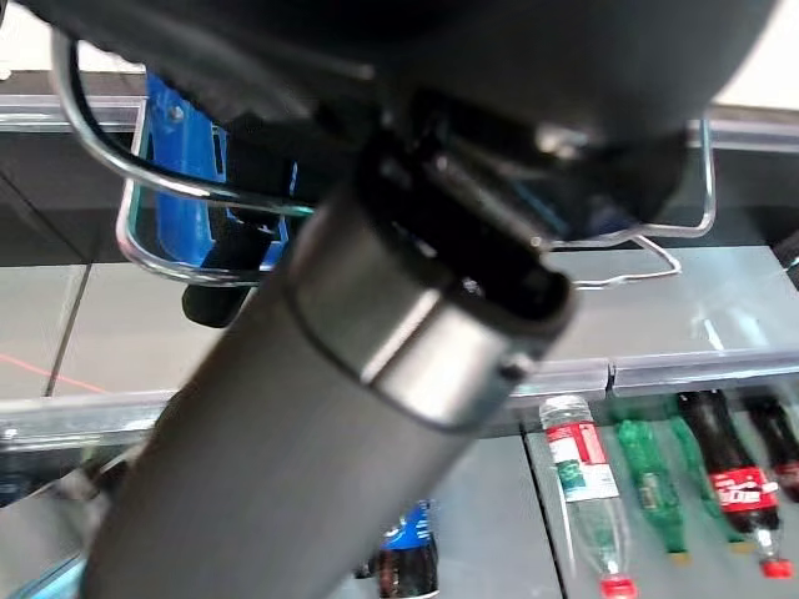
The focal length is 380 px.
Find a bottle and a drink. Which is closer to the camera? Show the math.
Bottle: at (744, 493), depth ≈ 45.1 cm
Drink: at (658, 499), depth ≈ 61.7 cm
Comparison: 45.1 < 61.7
Closer to the camera: bottle
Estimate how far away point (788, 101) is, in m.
0.78
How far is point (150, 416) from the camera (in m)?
0.38
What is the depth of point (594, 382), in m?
0.46
